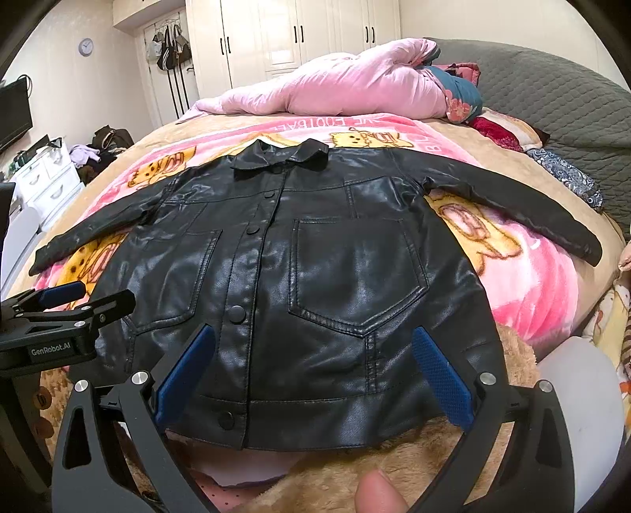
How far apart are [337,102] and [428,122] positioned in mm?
417

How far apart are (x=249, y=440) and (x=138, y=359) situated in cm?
13.8

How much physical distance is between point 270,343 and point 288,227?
5.66 inches

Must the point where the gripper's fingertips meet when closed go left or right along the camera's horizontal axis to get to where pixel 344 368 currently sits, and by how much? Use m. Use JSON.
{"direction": "right", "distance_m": 0.023}

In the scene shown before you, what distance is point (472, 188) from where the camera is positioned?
291 millimetres

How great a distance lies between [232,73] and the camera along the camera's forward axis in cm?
199.7

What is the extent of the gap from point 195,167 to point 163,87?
339.9 cm

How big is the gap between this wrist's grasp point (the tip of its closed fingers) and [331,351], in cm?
7.1

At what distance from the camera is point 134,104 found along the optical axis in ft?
6.731

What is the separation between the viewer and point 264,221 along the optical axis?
0.308 metres

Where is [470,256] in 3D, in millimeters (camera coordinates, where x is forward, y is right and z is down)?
(241, 184, -3)

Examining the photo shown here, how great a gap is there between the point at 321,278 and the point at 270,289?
5.0 cm

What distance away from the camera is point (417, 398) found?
14.2cm

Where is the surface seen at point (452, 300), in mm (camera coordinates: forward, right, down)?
(183, 120, 35)

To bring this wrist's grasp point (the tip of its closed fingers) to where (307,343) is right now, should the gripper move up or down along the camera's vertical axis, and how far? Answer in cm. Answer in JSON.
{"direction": "down", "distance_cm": 3.4}

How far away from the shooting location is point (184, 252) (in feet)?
0.880

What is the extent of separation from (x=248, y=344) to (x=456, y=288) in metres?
0.191

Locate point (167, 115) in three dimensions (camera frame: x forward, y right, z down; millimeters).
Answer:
(2594, -2127, -2095)

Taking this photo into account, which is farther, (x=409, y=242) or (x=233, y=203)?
(x=233, y=203)

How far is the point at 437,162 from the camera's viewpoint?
36.1 cm

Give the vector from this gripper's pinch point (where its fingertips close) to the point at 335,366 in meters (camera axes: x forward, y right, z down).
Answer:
(0.050, 0.017, 0.049)

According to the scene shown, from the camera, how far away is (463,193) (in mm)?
299

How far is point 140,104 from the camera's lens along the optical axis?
217.5 cm

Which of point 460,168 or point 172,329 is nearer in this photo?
point 172,329

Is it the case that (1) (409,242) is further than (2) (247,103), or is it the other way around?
(2) (247,103)

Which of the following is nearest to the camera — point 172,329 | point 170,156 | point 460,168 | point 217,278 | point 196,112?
point 172,329

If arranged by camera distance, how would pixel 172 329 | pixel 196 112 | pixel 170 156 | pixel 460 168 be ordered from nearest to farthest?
pixel 172 329, pixel 460 168, pixel 170 156, pixel 196 112
